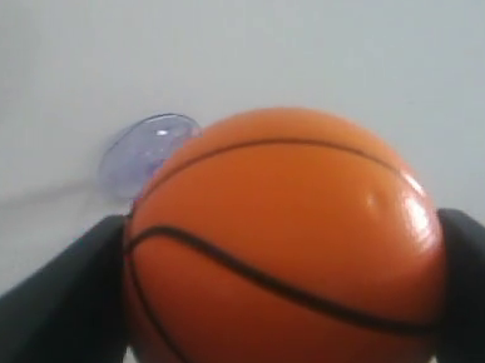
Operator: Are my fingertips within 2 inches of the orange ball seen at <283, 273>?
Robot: Yes.
